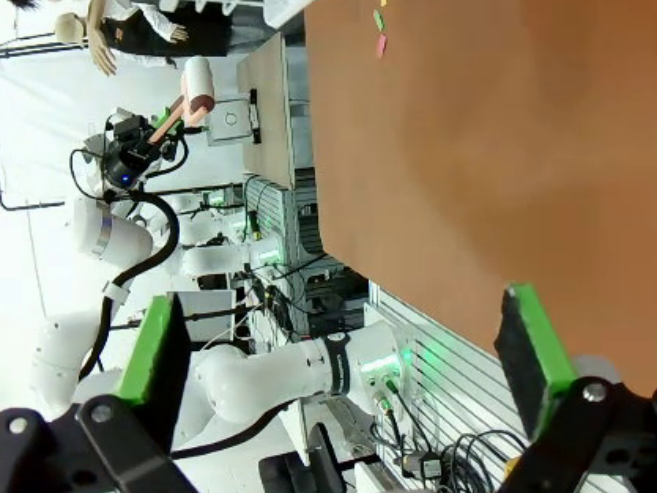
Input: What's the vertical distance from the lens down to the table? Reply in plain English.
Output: It's 35.2 centimetres up.
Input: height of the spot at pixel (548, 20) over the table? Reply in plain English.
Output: It's 0.0 centimetres up.
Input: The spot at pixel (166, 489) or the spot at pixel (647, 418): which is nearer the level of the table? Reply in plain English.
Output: It's the spot at pixel (647, 418).
